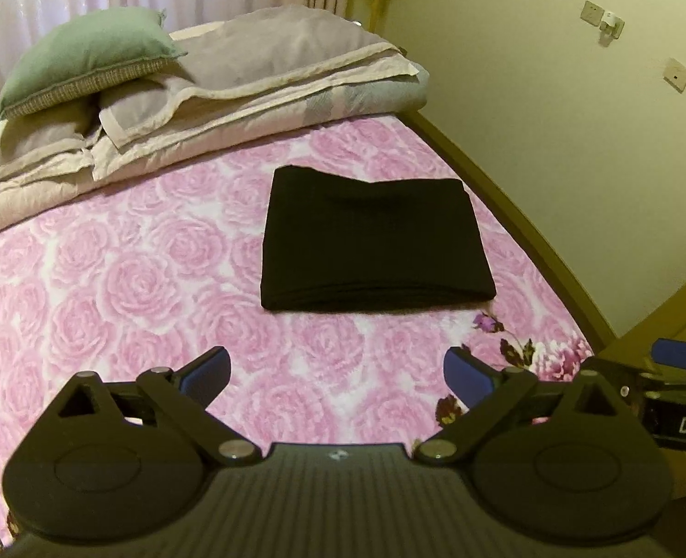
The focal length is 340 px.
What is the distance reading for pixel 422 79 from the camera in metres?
0.750

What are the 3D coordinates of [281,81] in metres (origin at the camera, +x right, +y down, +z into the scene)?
(-0.123, -0.393, 0.603)

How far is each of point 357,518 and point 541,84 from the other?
141.4 cm

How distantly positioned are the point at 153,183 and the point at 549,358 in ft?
2.452

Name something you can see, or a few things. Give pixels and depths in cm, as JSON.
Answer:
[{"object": "black garment", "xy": [374, 243], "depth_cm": 51.3}, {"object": "pink rose-patterned bedspread", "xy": [128, 287], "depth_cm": 43.7}, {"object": "green cushion", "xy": [82, 60], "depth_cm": 37.3}, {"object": "wall", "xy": [575, 110], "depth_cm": 91.6}]

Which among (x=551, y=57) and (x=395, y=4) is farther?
(x=395, y=4)

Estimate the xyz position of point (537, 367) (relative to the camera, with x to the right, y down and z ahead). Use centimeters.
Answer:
(29.9, 13.7, 45.9)

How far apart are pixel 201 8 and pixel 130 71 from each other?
1015 millimetres

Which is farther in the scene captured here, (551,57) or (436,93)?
(436,93)

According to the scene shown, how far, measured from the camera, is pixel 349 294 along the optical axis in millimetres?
471

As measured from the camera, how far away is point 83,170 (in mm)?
462

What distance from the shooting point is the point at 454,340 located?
0.474 m

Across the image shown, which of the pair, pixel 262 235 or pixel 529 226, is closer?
pixel 262 235

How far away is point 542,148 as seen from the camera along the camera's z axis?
3.687ft

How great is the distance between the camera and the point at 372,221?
0.536 m

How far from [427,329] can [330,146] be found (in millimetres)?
419

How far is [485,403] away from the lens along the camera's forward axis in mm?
77

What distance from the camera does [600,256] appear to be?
1088mm
